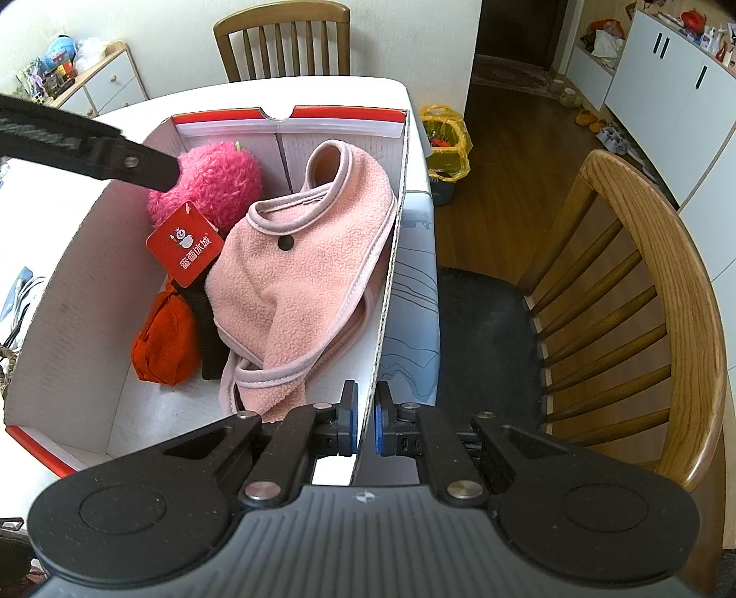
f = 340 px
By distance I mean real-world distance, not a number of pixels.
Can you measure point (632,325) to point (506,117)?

138.0 cm

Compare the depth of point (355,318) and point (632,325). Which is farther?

point (632,325)

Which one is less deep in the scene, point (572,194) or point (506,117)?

point (572,194)

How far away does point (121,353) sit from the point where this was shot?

21.8 cm

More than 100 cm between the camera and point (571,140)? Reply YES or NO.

YES

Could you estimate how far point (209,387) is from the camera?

22.1 cm

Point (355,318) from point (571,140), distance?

211.3 cm

